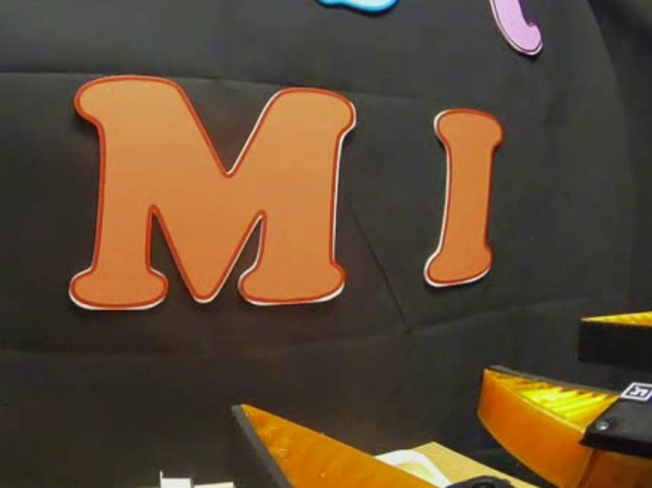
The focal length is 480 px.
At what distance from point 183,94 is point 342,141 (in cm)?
22.9

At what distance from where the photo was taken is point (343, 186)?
26.24 inches

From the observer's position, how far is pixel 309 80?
62.2cm

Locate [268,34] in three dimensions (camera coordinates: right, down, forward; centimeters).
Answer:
(-5.8, -31.7, 58.8)

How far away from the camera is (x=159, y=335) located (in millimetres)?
586

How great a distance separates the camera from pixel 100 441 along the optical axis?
583 mm

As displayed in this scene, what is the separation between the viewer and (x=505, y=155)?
810 millimetres

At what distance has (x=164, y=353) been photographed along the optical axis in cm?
59.4

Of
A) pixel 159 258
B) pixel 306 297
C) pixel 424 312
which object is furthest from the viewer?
pixel 424 312

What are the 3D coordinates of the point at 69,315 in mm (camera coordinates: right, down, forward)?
(-315, 110, 529)

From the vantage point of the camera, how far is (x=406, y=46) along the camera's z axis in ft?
2.26

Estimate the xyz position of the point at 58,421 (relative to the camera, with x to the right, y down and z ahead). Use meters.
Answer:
(-0.344, 0.301, 0.552)

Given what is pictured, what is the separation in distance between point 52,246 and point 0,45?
30.8cm

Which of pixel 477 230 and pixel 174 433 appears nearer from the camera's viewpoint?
pixel 174 433

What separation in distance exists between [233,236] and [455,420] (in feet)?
2.04

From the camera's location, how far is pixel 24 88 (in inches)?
18.02

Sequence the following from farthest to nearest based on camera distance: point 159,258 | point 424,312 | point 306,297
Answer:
point 424,312 > point 306,297 > point 159,258

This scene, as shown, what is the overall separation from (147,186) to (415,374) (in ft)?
1.83

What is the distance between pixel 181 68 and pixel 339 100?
0.22 meters

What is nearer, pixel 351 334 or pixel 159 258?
pixel 159 258

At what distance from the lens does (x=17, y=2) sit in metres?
0.43

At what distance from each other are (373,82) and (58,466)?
797mm
